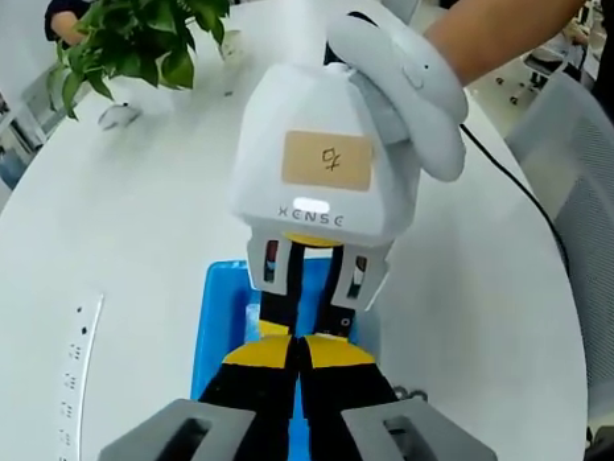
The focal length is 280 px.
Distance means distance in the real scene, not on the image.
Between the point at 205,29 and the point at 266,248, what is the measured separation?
456 mm

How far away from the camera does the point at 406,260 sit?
27.0cm

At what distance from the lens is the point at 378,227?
0.08m

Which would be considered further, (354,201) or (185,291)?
(185,291)

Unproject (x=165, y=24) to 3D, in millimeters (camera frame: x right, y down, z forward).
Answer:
(-195, -282, 270)

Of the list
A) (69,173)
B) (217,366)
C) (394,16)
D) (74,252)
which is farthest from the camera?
(394,16)

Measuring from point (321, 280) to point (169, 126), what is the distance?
42.3 cm

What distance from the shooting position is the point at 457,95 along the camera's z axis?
6.5cm

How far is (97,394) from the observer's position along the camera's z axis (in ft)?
0.67

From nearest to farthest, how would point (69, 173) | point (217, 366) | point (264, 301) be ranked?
point (264, 301)
point (217, 366)
point (69, 173)

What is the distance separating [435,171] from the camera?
80 mm

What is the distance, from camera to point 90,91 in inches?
28.50

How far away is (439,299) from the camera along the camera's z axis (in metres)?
0.24

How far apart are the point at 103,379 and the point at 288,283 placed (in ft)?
0.85

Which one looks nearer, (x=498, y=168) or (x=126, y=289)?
(x=126, y=289)

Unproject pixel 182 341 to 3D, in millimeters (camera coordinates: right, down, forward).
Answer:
(-122, 113, 244)

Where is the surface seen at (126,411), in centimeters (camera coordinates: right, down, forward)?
(-18.3, 19.4, 19.8)

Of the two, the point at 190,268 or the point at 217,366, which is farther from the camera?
the point at 190,268

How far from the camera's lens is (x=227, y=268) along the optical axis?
230 millimetres

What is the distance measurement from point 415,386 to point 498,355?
90 mm

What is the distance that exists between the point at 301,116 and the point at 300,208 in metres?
0.03

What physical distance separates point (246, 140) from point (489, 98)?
7.847 feet

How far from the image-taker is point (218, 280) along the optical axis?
231 mm
